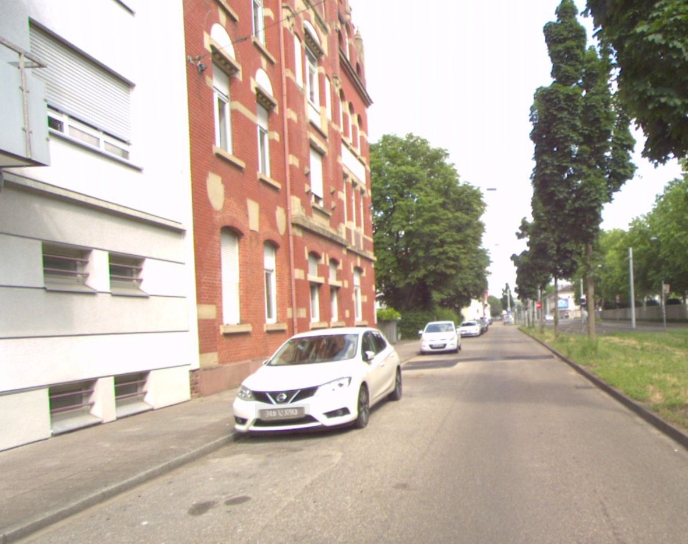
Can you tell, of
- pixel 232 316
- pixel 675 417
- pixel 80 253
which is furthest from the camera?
pixel 232 316

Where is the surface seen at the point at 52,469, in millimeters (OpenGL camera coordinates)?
(-3307, -2439, -7639)

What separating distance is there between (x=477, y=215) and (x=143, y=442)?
38.6m

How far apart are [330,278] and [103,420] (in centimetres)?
1168

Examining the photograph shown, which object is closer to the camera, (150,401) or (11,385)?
(11,385)

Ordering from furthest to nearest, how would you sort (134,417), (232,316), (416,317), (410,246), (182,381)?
(410,246)
(416,317)
(232,316)
(182,381)
(134,417)

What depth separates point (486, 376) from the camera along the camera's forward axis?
14.1 meters

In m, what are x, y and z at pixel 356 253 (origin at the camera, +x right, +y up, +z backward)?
(0.86, 0.80, -24.41)

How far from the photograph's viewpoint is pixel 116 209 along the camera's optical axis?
35.4 feet

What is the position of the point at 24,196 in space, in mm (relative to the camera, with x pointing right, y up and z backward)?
(-4006, 948, -9001)

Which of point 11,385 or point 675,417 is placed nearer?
point 675,417

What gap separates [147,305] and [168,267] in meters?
1.02

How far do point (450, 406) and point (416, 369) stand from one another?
8318 millimetres

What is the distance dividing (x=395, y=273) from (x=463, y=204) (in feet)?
27.6

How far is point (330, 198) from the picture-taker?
70.5 feet

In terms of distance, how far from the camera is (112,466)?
7545mm

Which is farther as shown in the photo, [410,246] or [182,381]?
[410,246]

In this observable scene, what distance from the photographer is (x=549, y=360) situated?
58.0 feet

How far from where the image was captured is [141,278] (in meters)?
11.2

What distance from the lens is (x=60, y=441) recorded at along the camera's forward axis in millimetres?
9065

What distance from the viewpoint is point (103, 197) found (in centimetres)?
1055

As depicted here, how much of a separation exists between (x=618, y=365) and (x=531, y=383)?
305 centimetres

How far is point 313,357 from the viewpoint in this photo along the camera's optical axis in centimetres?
999
